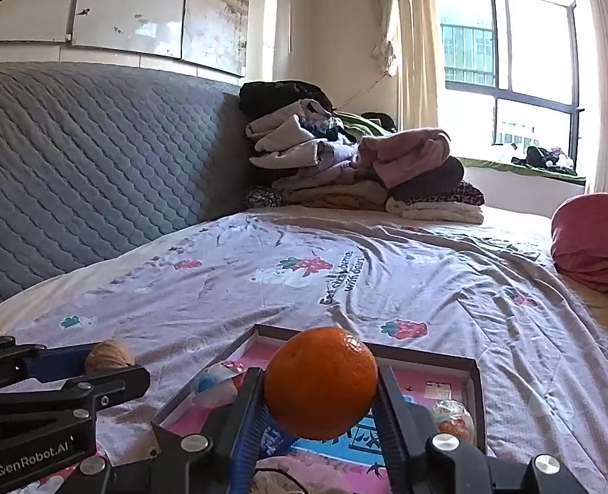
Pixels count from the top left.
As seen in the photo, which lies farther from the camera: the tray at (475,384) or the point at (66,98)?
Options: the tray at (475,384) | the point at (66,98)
the point at (66,98)

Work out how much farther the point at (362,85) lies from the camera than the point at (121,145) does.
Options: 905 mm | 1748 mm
1748 mm

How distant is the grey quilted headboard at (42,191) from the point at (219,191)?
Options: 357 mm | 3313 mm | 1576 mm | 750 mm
750 mm

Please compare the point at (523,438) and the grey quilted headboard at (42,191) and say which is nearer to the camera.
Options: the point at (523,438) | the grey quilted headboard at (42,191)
the point at (523,438)

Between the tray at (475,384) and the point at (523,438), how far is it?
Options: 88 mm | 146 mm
88 mm

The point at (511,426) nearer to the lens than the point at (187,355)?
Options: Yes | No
Yes

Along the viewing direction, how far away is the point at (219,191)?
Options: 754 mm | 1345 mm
1345 mm

